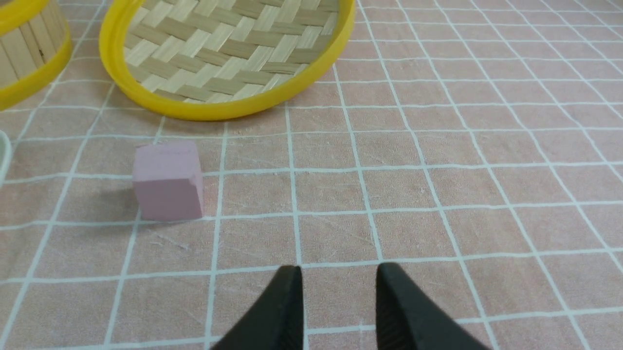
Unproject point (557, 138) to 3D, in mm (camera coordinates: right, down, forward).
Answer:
(183, -34, 345)

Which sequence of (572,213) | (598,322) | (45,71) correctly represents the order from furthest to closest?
(45,71) → (572,213) → (598,322)

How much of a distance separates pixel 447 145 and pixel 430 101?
5.9 centimetres

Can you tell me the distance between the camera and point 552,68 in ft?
1.39

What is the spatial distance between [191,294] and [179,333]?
0.071 ft

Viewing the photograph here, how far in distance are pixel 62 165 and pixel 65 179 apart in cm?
1.6

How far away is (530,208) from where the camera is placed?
290 mm

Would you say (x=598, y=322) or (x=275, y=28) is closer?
(x=598, y=322)

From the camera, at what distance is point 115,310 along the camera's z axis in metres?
0.23

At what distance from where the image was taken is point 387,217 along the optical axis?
0.916 ft

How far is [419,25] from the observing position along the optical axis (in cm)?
47.8

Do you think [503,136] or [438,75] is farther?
[438,75]

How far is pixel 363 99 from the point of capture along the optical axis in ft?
1.22

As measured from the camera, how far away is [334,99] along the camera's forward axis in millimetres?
371

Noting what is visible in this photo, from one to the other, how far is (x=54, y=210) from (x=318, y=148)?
0.17 meters

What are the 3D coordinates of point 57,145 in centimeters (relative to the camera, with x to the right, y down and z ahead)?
(-18.5, -2.7, 31.2)

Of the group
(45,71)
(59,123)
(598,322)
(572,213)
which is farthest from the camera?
(45,71)

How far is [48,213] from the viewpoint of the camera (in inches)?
10.54

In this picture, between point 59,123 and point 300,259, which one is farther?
point 59,123

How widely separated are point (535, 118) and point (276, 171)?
0.22 metres

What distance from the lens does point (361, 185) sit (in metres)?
0.30

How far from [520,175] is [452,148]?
5.0 centimetres

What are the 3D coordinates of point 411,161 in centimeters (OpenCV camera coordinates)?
(6.5, -1.6, 31.9)
